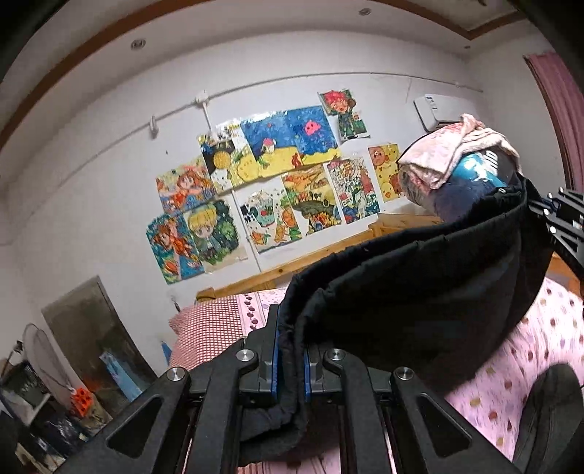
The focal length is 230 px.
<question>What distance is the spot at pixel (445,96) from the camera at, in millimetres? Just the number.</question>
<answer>1097</answer>
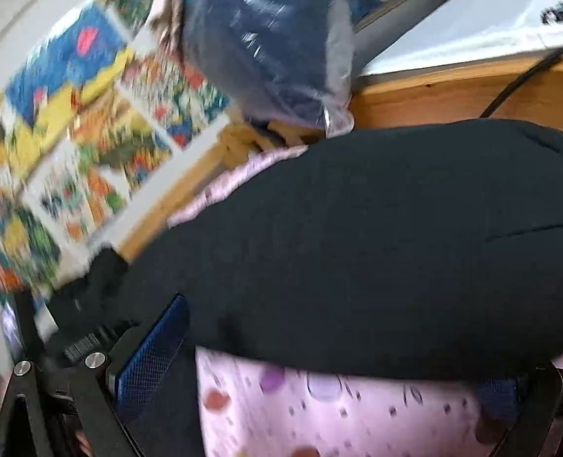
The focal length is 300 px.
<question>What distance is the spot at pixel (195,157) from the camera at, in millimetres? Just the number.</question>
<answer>1067</answer>
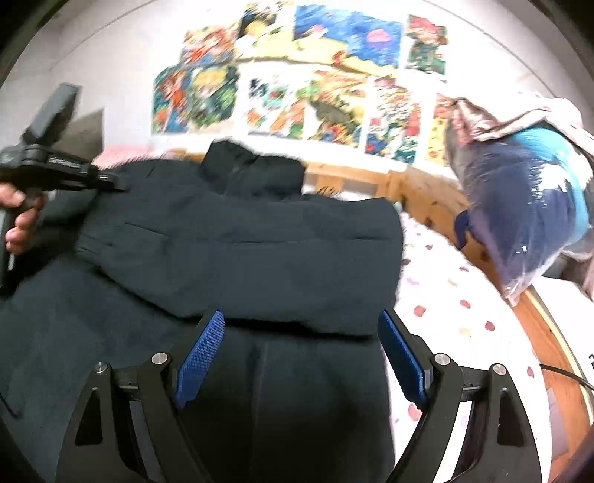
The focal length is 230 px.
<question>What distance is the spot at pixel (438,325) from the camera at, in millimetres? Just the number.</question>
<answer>223</answer>
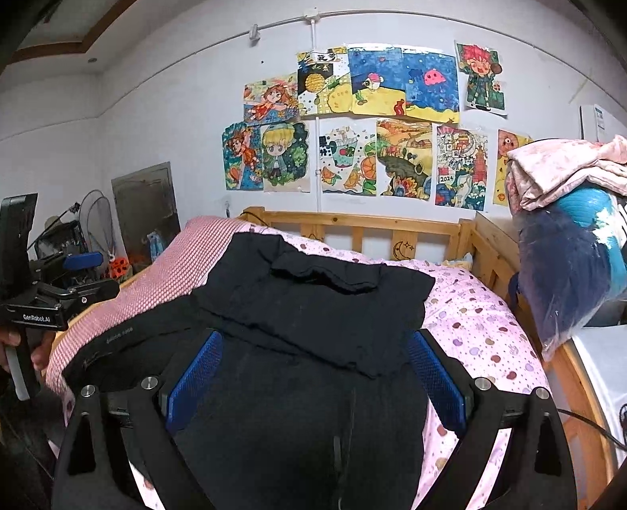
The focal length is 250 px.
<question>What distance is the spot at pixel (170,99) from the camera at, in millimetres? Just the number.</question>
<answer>1173</answer>
